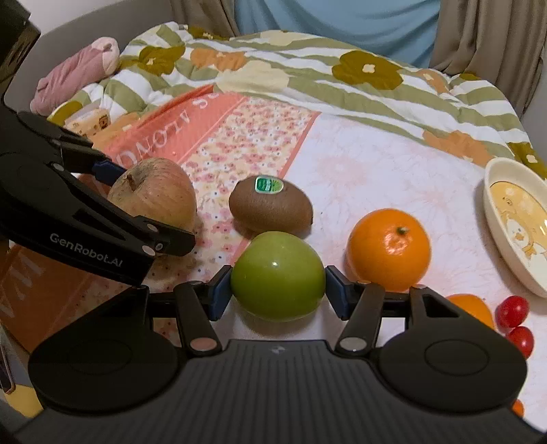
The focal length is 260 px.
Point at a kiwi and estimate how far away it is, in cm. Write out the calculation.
Position in the image: (270, 208)
Edge pixels: (229, 207), (312, 207)
Apparent size = 312 - 229 = 83 px
True size ~ 6.3 cm
Distance from the camera = focal length * true size / apparent size = 260 * 6.3 / 83 = 19.7 cm
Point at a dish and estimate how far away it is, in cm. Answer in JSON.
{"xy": [492, 211], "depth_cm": 17.8}
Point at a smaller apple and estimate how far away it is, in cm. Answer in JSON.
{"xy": [277, 276], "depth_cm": 11.5}
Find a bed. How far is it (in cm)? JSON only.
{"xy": [359, 164], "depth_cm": 25.7}
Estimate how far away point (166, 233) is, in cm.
13.9
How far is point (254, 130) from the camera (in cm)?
29.6
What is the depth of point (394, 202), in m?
0.225
